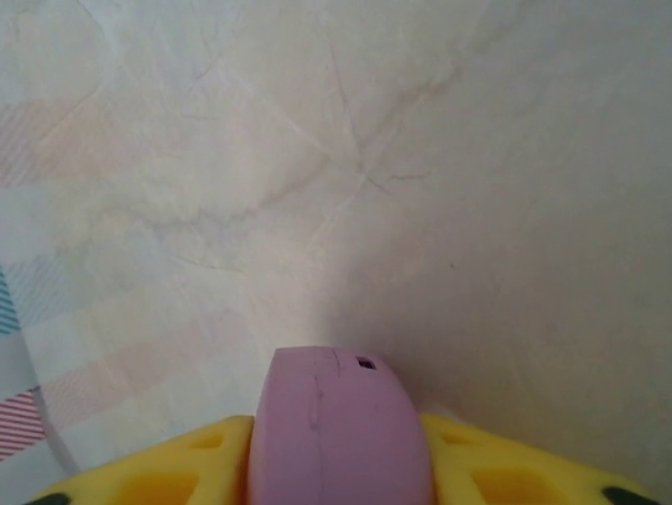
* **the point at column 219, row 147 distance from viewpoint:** 13.1cm
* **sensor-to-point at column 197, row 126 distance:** 13.6cm
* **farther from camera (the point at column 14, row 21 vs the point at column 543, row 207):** the point at column 14, row 21
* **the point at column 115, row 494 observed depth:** 6.4cm
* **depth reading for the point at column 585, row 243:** 7.1cm
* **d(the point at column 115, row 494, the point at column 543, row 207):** 7.3cm
